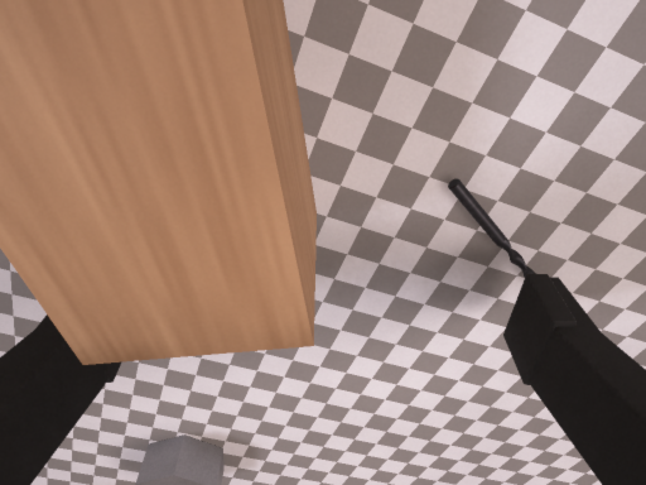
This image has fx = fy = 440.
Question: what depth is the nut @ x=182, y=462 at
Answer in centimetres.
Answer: The camera is 17.9 cm from the nut @ x=182, y=462.

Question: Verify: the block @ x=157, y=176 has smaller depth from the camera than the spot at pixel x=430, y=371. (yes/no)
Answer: Yes.

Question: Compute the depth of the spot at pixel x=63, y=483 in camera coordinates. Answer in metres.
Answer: That's 0.214 m.

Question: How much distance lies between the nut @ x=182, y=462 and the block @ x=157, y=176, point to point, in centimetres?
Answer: 15.6 cm

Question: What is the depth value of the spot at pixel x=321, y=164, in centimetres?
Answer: 11.2 cm from the camera.

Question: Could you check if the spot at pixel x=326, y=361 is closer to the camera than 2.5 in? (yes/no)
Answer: No.

